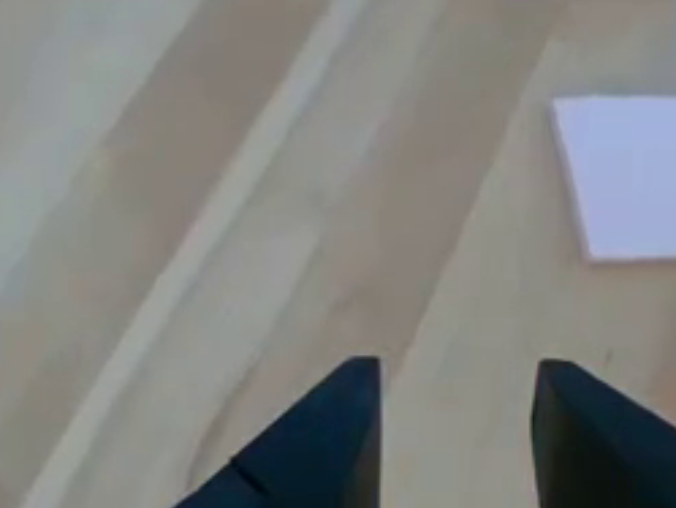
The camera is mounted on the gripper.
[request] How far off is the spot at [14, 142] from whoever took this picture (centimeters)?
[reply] 34.0 cm
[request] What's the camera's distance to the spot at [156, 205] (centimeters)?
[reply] 33.9 cm
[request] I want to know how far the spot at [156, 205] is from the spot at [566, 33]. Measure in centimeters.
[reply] 20.4 cm
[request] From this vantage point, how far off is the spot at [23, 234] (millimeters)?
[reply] 327 mm
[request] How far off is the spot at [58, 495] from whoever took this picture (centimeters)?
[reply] 29.5 cm
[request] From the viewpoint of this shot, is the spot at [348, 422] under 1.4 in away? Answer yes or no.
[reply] no
